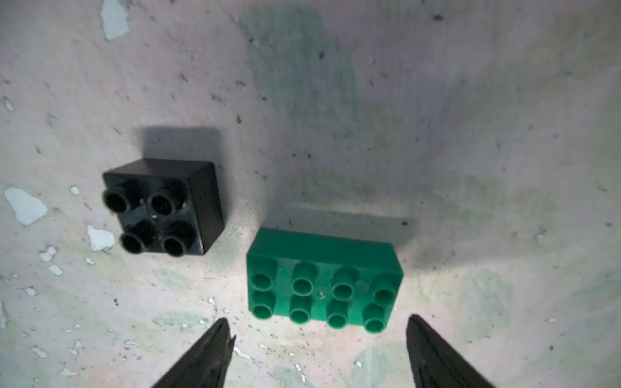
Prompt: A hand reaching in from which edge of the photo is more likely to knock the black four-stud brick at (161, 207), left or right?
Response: left

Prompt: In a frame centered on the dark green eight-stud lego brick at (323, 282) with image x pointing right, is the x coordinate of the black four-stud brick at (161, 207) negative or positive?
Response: negative

